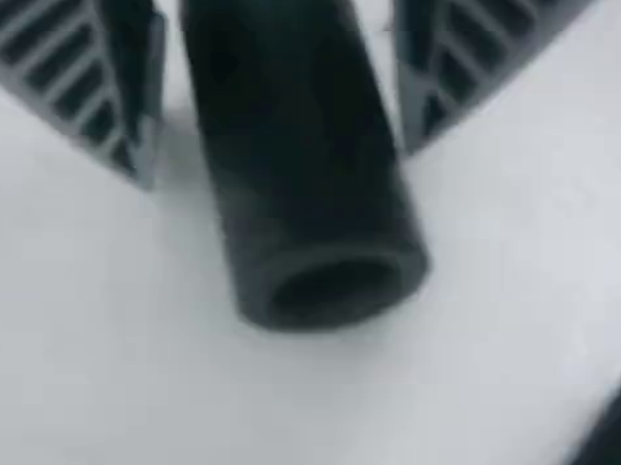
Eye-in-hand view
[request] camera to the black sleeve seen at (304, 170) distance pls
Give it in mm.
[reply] Close to 93 mm.
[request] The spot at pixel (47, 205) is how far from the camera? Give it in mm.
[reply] 124 mm.
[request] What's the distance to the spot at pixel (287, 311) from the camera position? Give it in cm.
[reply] That's 10.9 cm.
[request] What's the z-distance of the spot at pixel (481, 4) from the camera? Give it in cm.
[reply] About 8.3 cm from the camera.
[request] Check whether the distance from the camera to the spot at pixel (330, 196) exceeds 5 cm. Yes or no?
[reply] yes
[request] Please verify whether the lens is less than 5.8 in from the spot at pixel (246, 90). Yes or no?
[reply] yes
